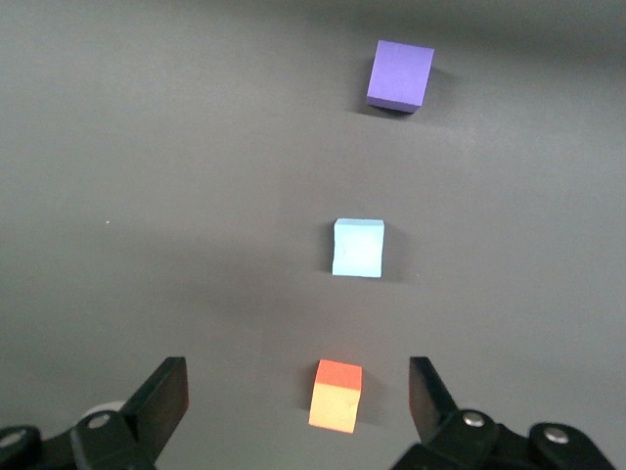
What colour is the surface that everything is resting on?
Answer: Grey
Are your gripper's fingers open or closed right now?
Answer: Your gripper's fingers are open, with a wide gap between them.
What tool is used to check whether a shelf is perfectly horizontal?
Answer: A spirit level
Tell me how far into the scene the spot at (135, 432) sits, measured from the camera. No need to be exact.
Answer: 12 cm
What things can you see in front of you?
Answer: There are three blocks on a plain surface, with two black gripper fingers at the bottom edge.
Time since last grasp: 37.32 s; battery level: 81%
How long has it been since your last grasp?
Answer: 37.32 s
